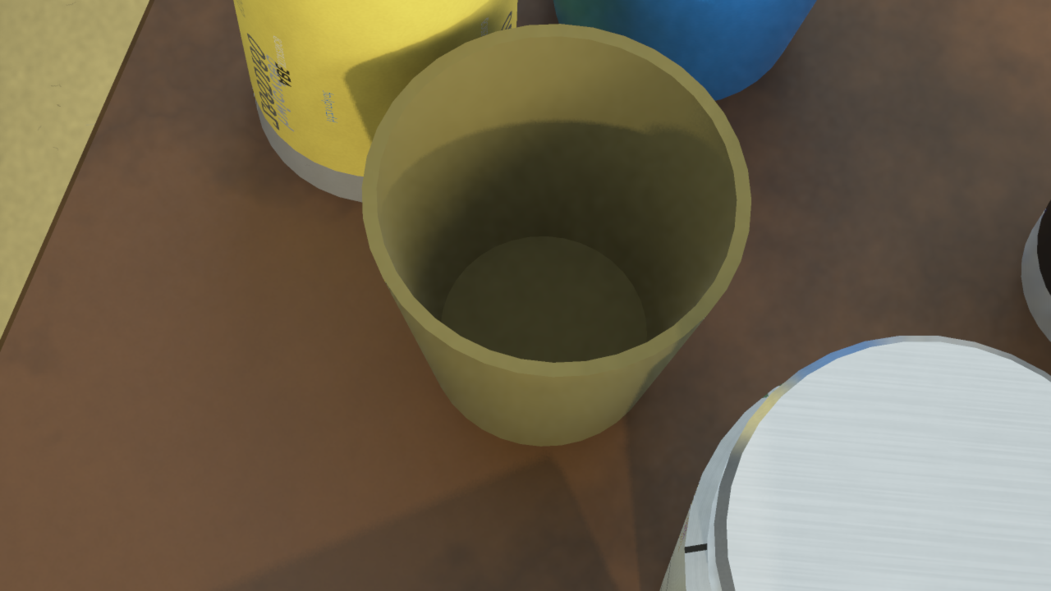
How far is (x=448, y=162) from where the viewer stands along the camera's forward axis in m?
0.44

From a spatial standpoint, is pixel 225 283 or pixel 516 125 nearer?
pixel 516 125

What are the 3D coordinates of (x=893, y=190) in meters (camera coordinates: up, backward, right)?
(0.026, -0.492, 0.092)

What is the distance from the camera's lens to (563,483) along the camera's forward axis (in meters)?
0.46

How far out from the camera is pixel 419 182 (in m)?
0.43

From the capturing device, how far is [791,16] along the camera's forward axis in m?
0.46

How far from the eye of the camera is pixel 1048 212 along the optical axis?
46.6cm

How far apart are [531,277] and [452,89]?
0.238ft

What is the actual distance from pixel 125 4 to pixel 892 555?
1.22 metres

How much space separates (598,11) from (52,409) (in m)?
0.16

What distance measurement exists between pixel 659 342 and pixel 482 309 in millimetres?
92

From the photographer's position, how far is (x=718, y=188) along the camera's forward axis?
1.356 feet

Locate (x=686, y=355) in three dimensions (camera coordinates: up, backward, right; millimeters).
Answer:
(-15, -474, 39)

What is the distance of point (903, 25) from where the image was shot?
1.675 feet

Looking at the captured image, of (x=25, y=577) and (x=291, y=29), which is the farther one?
(x=25, y=577)

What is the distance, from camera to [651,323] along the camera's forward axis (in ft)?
1.53

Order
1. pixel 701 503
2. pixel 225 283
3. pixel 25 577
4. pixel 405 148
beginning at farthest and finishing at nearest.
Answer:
pixel 225 283 > pixel 25 577 > pixel 405 148 > pixel 701 503
